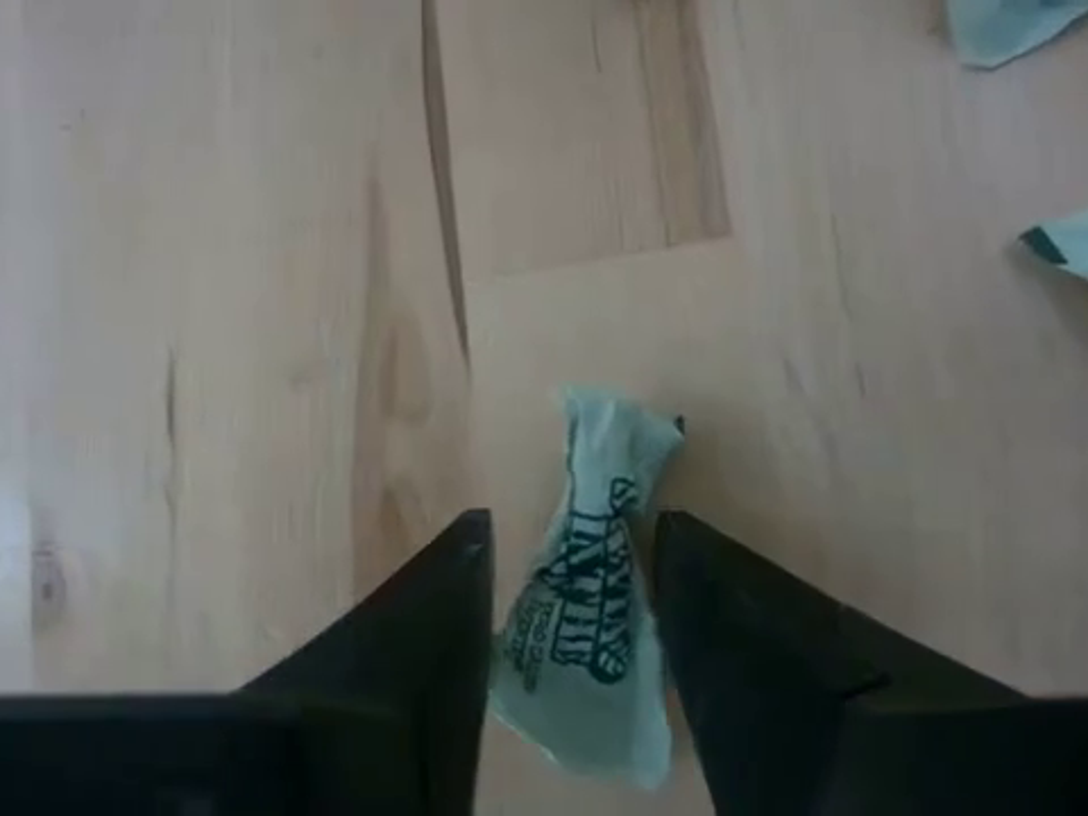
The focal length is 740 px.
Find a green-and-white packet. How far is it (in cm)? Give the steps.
Pixel: (576, 683)
Opposite edges: (578, 771), (591, 393)
Size in the image = sqrt((591 - 578)**2 + (771 - 393)**2) = 378 px
Actual size ~ 5.2 cm
Depth = focal length * actual size / size in the image = 740 * 5.2 / 378 = 10.2 cm
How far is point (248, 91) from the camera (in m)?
0.133
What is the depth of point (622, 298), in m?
0.115
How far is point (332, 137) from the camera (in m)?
0.129
